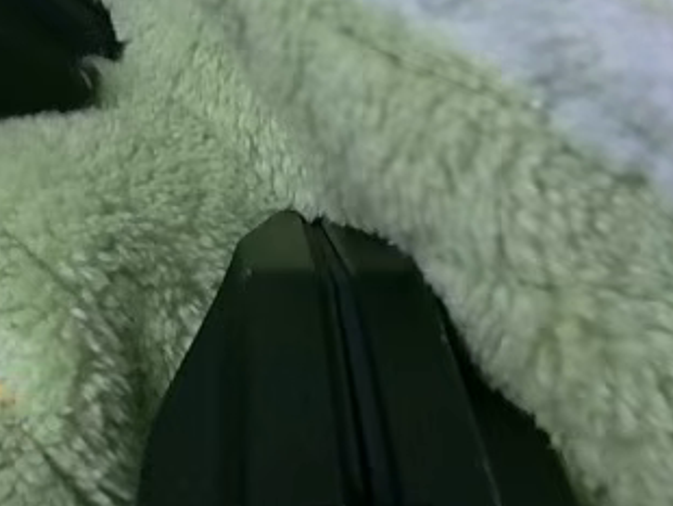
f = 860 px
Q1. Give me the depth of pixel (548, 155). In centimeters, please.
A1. Approximately 7.0 cm.

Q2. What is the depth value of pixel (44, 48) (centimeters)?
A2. Roughly 9.9 cm from the viewpoint.

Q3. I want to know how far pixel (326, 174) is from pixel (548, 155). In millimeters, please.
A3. The distance is about 23 mm.

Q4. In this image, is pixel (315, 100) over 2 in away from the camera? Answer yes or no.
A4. Yes

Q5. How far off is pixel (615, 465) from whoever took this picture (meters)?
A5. Its depth is about 0.069 m.

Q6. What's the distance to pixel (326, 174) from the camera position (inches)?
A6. Around 3.3 in.

